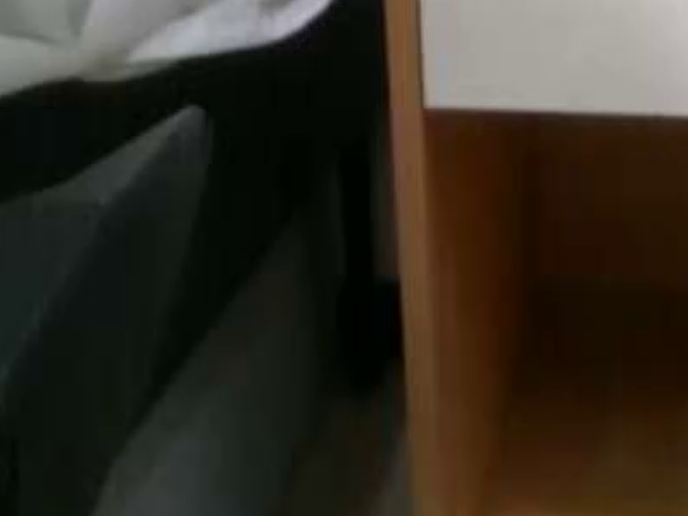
Quick one: depth of the surface at x=633, y=446 in cm? Number only.
49.5
Depth-wise, how much farther is the surface at x=454, y=268 than the surface at x=23, y=292 in cm? Number only.
28.4
Calculate the distance from the surface at x=497, y=280 to the surface at x=580, y=463. I need it in cm. Number only.
9.6
Not the pixel distance, the real one: how far is the surface at x=249, y=513 from the surface at x=23, y=292 in cm? Number only.
45.7
Give me the depth of the surface at x=497, y=280. I need it in cm. Number only.
47.7
How far are the surface at x=633, y=378 and the surface at x=454, y=268 from each other in cm? Number only.
22.4
Depth of the surface at x=249, y=513 from the viewer in cm? Number only.
53.3
What's the camera depth reading for the surface at x=580, y=463 in cm? Number only.
49.2
